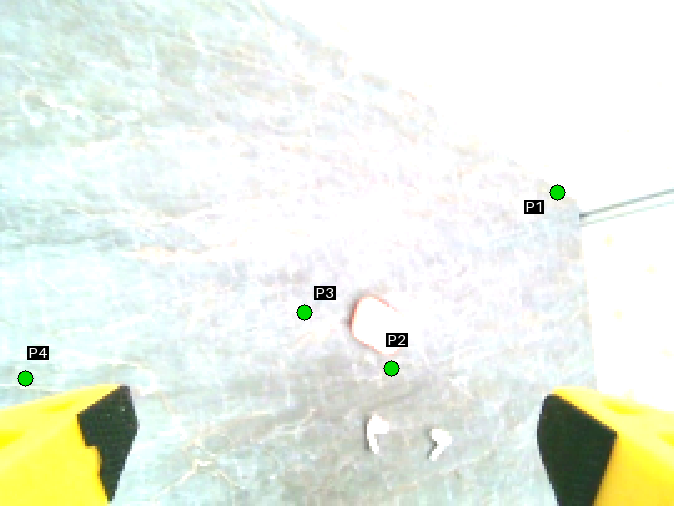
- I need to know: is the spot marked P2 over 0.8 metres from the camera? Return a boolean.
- False
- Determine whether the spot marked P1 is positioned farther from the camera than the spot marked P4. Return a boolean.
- True
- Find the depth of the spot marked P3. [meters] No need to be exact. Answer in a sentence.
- The spot marked P3 appears at a camera distance of 0.39 metres.
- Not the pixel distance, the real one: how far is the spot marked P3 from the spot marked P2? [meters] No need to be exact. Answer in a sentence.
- The actual distance between the spot marked P3 and the spot marked P2 is close to 0.12 metres.
